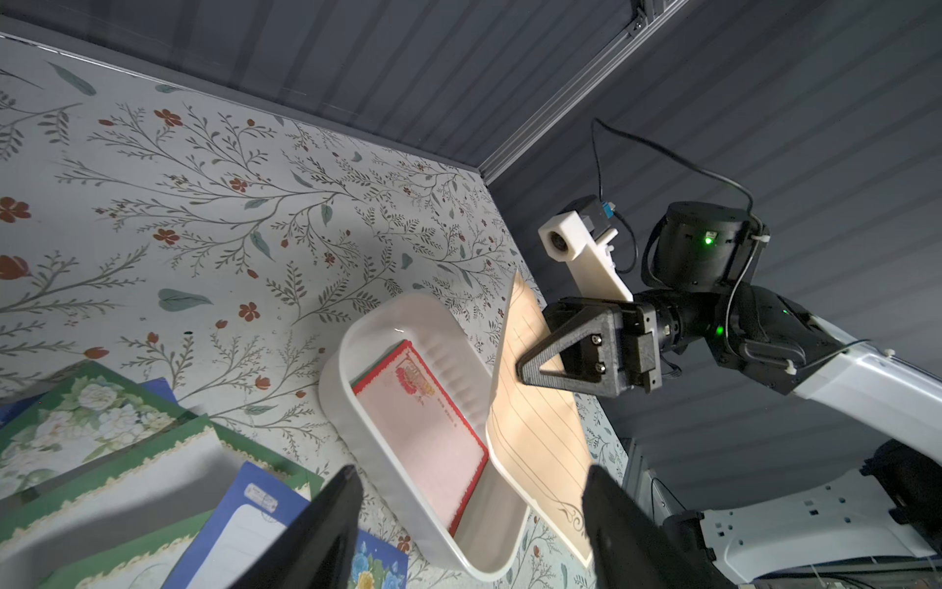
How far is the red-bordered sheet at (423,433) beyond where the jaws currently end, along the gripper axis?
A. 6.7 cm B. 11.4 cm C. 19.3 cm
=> C. 19.3 cm
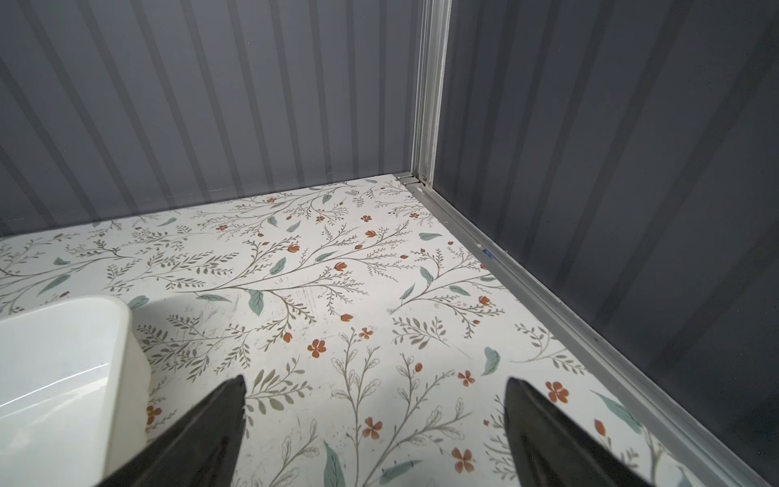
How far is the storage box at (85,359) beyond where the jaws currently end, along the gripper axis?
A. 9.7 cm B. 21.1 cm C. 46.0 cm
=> A. 9.7 cm
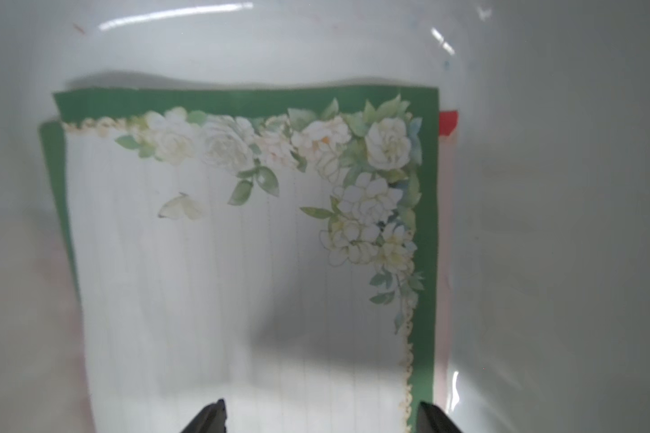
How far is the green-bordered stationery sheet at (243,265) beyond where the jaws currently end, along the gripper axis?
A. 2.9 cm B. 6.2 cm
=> A. 2.9 cm
